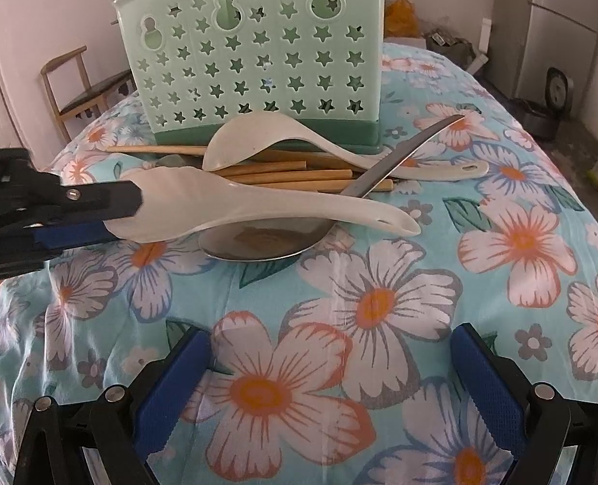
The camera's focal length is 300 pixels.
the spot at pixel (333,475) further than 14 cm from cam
No

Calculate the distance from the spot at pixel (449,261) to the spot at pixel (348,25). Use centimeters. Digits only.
12.4

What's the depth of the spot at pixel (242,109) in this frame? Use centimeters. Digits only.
16.7

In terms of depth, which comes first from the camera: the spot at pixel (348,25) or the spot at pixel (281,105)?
spot at pixel (348,25)

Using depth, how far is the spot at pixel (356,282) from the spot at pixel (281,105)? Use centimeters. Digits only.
11.3

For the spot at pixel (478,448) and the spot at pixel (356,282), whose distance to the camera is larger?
spot at pixel (356,282)

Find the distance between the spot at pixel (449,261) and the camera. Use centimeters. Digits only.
11.1

